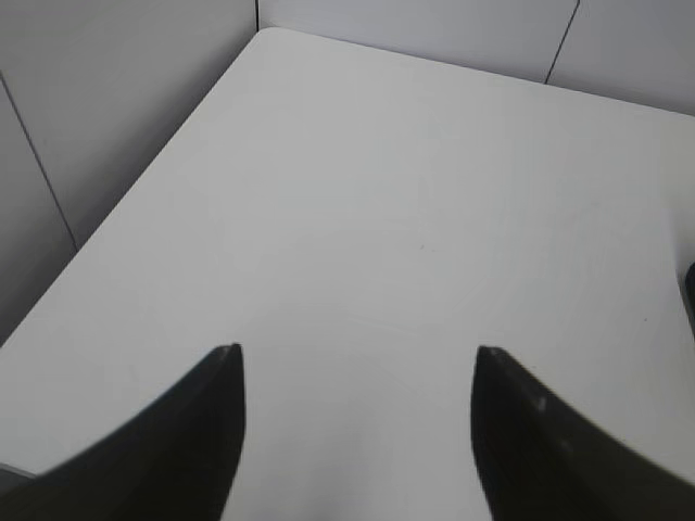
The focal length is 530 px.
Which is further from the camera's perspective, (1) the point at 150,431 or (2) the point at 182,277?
(2) the point at 182,277

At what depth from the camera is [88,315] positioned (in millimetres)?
370

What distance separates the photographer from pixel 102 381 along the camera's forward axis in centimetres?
33.9

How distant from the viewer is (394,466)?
0.323 metres

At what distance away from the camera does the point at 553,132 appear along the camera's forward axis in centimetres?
57.0

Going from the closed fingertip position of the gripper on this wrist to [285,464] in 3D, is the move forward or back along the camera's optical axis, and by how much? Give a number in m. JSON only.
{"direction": "forward", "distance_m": 0.196}

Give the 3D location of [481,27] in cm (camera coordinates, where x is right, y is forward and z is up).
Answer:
(15.9, 63.9, 25.6)

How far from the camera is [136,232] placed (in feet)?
1.388

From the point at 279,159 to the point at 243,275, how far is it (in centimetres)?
14.0

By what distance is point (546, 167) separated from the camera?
1.737ft

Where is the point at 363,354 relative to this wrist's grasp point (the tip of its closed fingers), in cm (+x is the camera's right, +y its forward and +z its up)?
(0.9, 25.0, -4.6)

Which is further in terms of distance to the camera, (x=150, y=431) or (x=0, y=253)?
(x=0, y=253)

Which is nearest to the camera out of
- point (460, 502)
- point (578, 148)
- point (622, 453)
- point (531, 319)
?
point (622, 453)

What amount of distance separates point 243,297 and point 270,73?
30.6 centimetres

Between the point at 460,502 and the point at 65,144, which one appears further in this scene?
the point at 65,144

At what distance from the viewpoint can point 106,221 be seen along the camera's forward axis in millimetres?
427

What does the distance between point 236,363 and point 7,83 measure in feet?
1.148

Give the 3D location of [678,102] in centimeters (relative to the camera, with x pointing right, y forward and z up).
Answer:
(40.7, 66.3, 17.3)

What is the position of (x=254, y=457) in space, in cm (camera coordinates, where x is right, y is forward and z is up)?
(-5.5, 31.8, -12.7)

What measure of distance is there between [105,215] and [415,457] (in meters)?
0.351

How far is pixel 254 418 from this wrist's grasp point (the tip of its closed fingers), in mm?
234

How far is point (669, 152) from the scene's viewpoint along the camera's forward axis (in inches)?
22.27

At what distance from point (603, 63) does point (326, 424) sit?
55.5 centimetres

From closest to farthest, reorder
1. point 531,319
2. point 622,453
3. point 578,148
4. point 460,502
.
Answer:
point 622,453
point 460,502
point 531,319
point 578,148

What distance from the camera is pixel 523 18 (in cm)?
62.5

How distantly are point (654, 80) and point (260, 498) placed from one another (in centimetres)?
64.2

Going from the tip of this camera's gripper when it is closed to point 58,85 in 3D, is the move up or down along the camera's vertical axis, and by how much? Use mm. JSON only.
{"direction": "up", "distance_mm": 150}
